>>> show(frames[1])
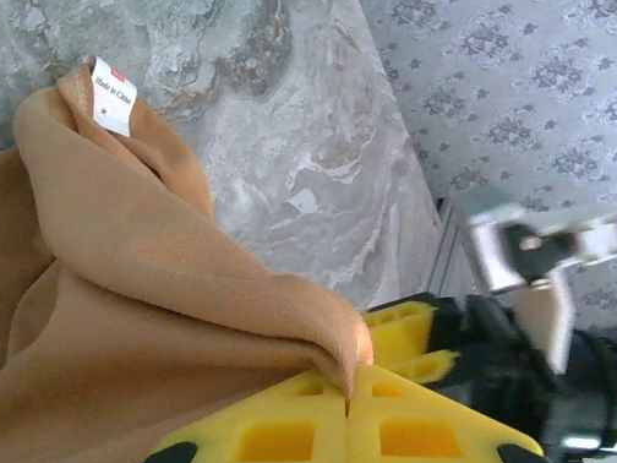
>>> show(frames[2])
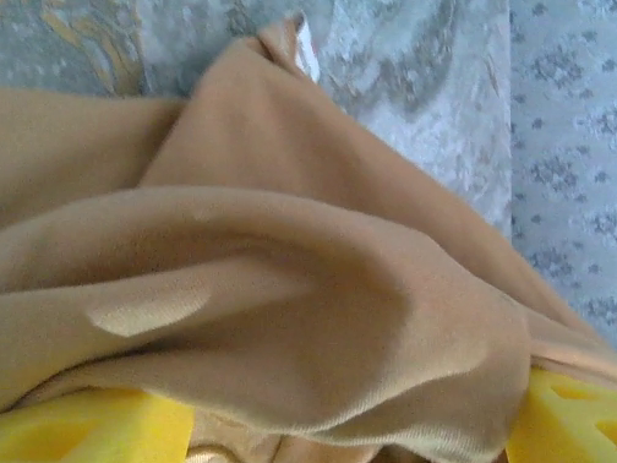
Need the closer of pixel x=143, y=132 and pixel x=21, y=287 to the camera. pixel x=21, y=287
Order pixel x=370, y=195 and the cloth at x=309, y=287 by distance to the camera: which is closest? cloth at x=309, y=287
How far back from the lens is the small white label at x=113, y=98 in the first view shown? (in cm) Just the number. 22.0
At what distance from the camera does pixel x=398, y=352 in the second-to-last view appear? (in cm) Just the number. 24.7
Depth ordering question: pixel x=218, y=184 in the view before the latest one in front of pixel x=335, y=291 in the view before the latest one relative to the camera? yes
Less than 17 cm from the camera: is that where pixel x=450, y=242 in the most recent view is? yes
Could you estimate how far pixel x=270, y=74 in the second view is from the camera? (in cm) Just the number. 14.0
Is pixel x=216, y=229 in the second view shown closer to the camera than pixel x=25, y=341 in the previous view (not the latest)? yes
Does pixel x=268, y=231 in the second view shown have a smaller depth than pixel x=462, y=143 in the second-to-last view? yes
